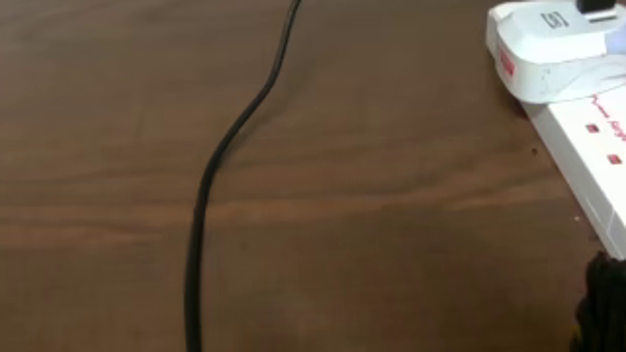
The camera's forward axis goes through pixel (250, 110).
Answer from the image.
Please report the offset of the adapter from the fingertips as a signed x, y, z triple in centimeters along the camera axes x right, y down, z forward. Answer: (15.1, -6.8, 20.8)
